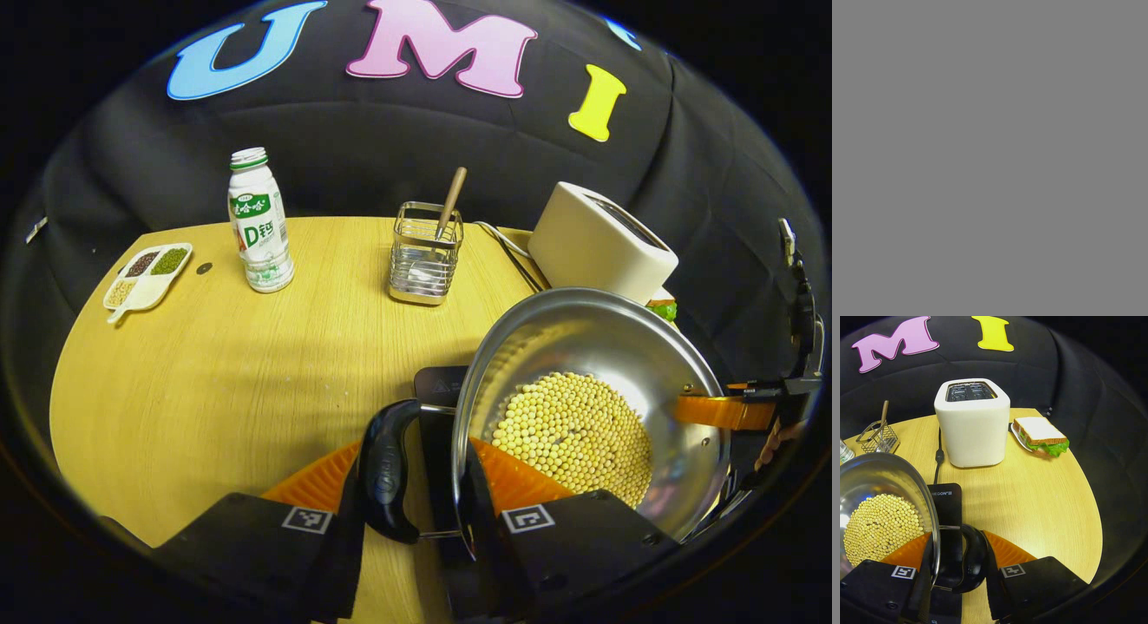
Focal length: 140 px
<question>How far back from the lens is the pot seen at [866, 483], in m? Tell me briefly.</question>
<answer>Around 0.160 meters.</answer>
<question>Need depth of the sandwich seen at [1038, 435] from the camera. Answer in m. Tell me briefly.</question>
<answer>About 0.304 meters.</answer>
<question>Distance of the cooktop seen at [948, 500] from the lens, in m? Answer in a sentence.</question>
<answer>It's about 0.202 meters away.</answer>
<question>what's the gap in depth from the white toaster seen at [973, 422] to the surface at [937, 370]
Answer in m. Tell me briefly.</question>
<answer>Just about 0.205 meters.</answer>
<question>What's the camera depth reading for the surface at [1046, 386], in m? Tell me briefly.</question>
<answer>0.596 meters from the camera.</answer>
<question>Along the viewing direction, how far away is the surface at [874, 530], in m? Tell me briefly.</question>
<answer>Around 0.132 meters.</answer>
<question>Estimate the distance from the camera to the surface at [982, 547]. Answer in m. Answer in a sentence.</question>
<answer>It's 0.100 meters away.</answer>
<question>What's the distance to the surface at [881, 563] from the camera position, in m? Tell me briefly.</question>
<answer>Roughly 0.042 meters from the viewpoint.</answer>
